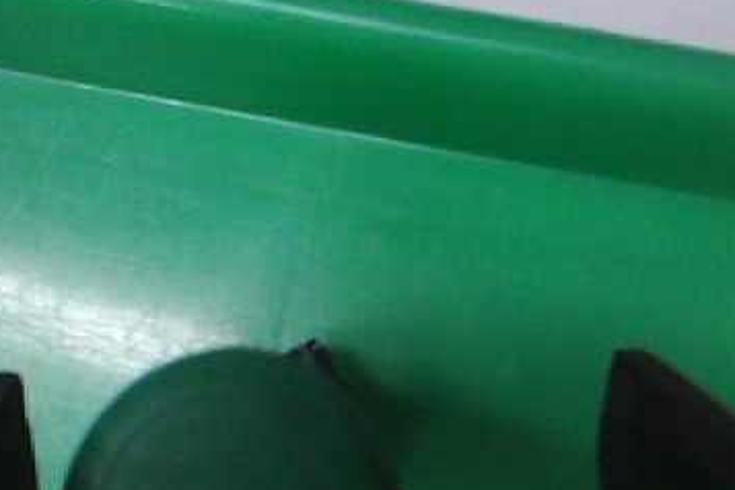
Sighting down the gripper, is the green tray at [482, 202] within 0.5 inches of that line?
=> No
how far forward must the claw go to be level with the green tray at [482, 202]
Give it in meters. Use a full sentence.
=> Projected onto the approach axis, the distance from the fingertips to the green tray at [482, 202] comes to 0.072 meters.
